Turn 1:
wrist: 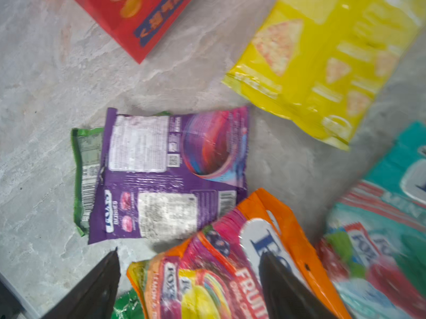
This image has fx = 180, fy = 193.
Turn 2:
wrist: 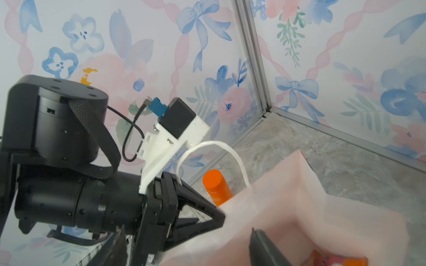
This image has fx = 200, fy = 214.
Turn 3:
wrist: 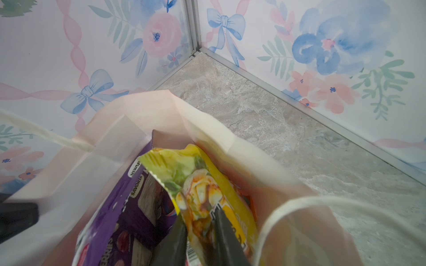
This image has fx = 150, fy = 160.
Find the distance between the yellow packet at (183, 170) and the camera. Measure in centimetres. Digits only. 10.2
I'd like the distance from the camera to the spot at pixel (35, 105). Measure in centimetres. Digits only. 34.1
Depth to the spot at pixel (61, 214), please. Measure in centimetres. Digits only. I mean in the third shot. 11.3
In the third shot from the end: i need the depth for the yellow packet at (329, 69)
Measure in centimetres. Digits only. 17.9
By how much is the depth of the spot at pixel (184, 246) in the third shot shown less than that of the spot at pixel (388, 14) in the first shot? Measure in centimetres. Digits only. 11.0
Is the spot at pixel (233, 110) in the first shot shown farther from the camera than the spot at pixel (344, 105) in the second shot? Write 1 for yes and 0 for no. 0
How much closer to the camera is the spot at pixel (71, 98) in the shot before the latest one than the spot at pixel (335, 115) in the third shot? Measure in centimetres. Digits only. 24.1
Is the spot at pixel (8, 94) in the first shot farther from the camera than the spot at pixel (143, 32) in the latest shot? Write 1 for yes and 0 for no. 0
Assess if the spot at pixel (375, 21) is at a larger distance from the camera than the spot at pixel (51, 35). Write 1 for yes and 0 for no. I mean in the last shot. 0
